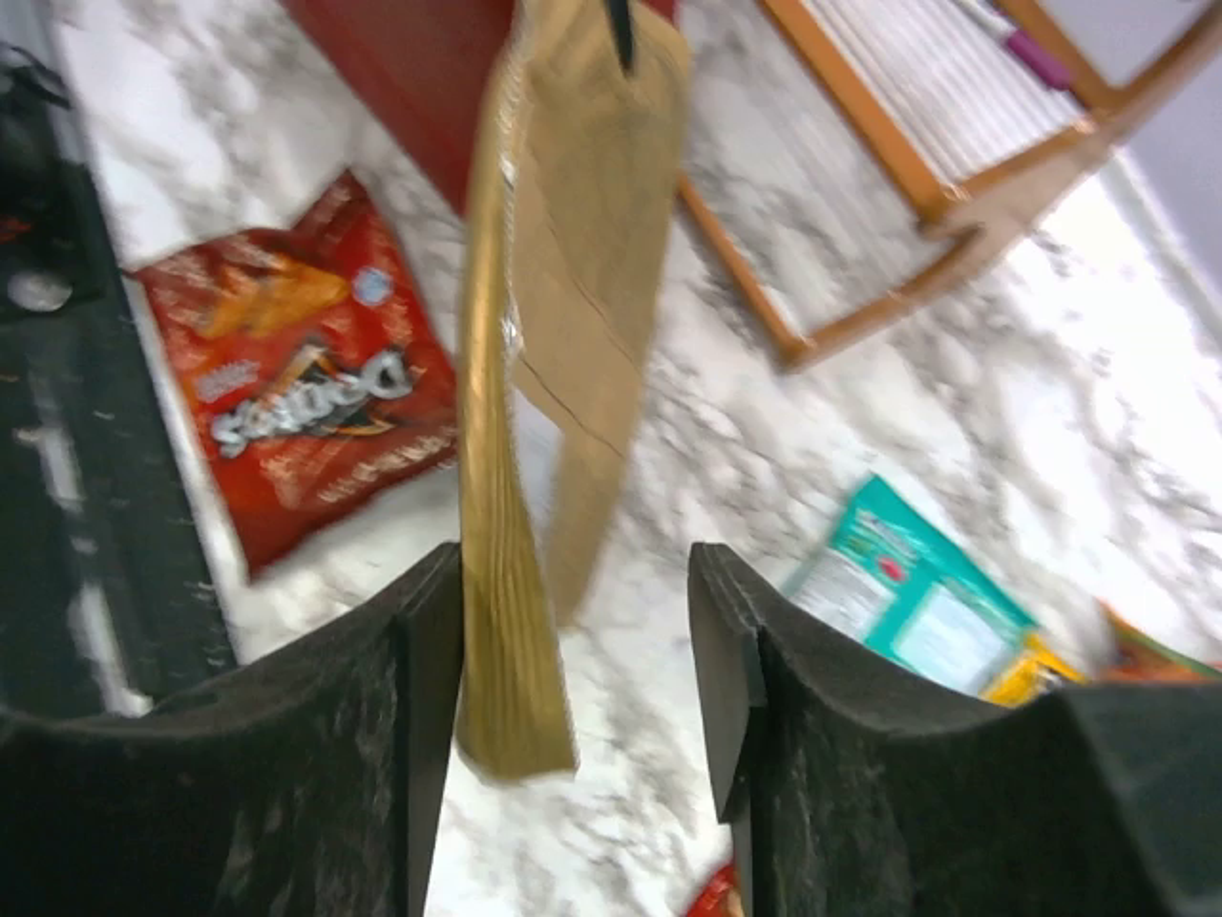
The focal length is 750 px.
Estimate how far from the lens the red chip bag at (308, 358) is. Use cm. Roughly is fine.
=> Approximately 48 centimeters.
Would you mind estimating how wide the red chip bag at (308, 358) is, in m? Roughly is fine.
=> Approximately 0.16 meters.
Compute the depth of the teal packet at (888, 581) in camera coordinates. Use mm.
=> Approximately 453 millimeters.
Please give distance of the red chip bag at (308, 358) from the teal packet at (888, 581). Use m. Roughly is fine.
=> Approximately 0.39 meters.
